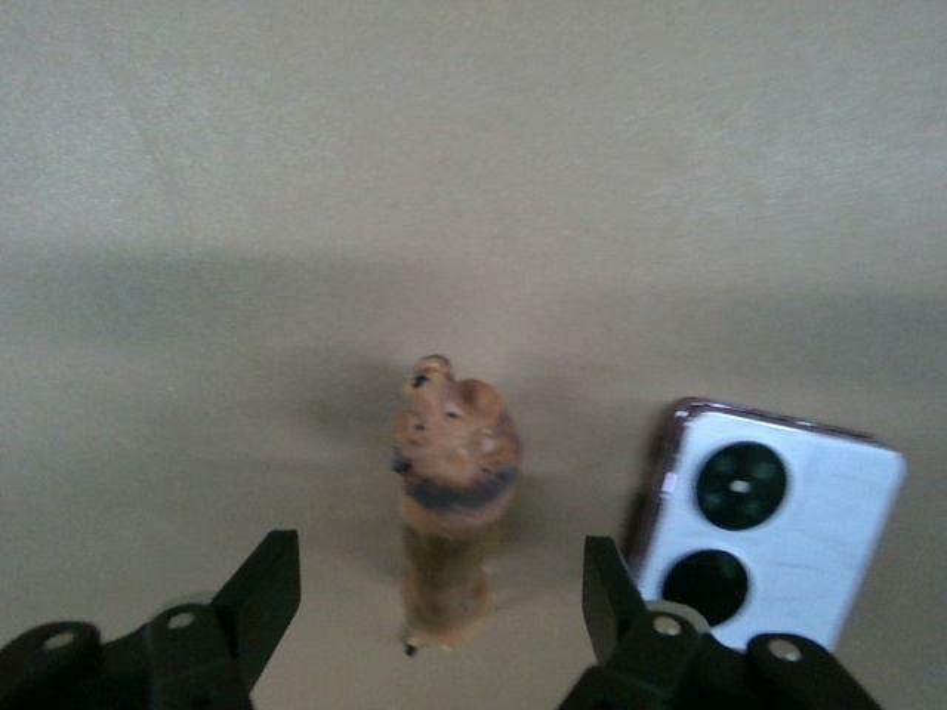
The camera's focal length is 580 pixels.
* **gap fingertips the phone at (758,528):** 4.2 inches
